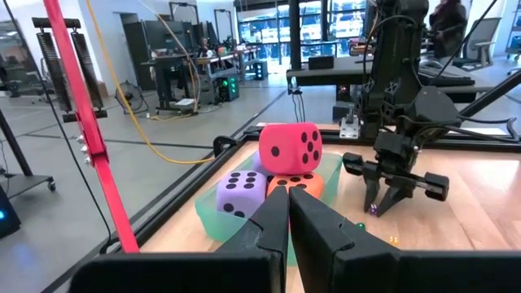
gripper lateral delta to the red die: Right 0.030 metres.
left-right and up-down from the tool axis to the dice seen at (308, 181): Right 0.059 metres and down 0.131 metres.
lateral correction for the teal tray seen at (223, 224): Left.
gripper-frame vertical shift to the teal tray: Down 0.181 metres.
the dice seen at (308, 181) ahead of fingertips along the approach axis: 0.269 metres.
